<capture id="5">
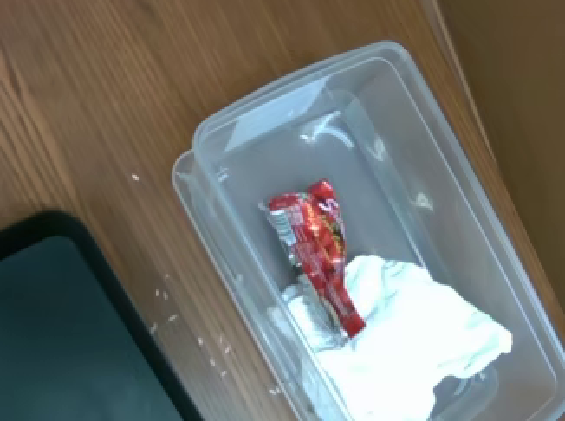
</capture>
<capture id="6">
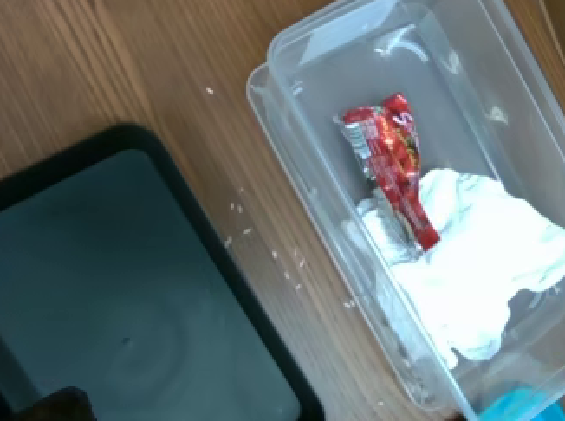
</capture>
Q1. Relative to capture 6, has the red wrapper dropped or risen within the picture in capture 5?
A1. Dropped

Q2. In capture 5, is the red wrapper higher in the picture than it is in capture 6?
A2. No

